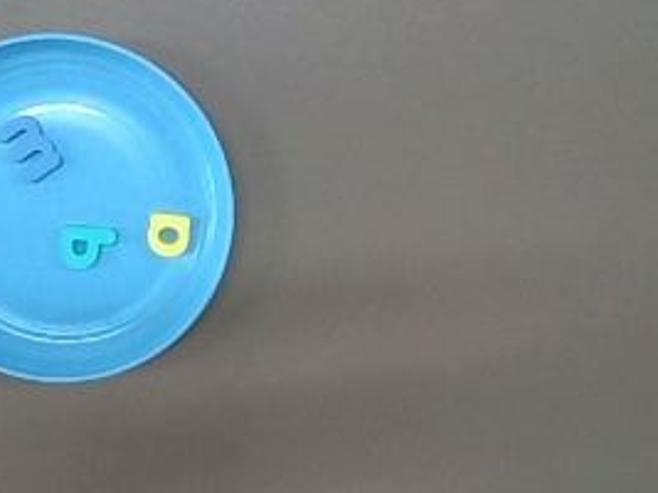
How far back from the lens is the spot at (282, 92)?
It's roughly 0.552 metres from the lens.
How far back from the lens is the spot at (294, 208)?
It's roughly 0.565 metres from the lens.
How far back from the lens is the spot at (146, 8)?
It's roughly 0.532 metres from the lens.
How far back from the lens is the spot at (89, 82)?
It's roughly 0.527 metres from the lens.
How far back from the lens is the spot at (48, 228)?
It's roughly 0.540 metres from the lens.
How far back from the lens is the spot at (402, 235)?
It's roughly 0.578 metres from the lens.
